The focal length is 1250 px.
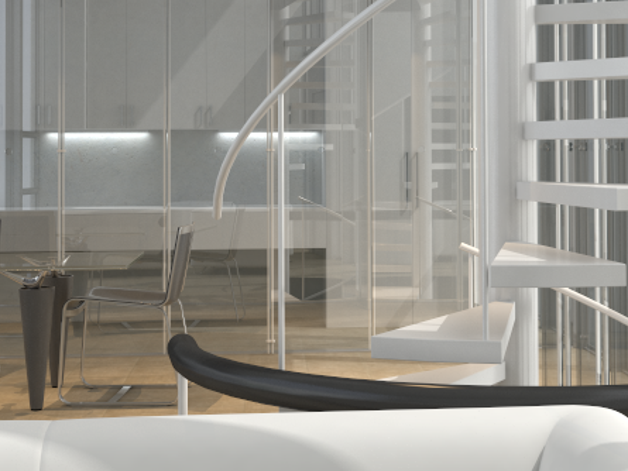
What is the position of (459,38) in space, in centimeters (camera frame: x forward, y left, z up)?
(816, -96, 130)

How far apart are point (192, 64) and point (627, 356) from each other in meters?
3.70

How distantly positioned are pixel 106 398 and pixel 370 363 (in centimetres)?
177

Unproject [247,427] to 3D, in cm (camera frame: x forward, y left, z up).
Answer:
(277, 14, -41)

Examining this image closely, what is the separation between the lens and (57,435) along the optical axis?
9.03 ft

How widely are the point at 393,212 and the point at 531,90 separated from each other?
4.10 m

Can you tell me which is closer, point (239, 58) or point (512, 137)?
point (512, 137)

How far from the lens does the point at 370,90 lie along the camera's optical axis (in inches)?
323

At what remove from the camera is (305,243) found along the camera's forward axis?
27.0 ft

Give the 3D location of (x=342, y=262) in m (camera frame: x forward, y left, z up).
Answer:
(8.26, -0.19, -0.18)

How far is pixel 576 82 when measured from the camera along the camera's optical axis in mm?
5742

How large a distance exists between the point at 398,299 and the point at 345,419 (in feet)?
18.1

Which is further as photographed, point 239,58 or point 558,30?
point 239,58

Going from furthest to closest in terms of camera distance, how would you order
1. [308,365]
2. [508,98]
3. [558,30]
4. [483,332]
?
1. [308,365]
2. [558,30]
3. [508,98]
4. [483,332]

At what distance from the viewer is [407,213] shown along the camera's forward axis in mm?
8249

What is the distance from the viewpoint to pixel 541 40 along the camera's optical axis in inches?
224

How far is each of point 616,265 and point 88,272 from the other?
538cm

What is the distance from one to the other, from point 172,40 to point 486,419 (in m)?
5.75

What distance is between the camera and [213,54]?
26.7ft

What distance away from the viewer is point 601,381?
566 cm

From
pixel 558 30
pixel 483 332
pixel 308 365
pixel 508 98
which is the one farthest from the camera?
pixel 308 365

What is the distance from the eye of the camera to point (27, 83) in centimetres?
808

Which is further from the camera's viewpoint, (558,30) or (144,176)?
(144,176)
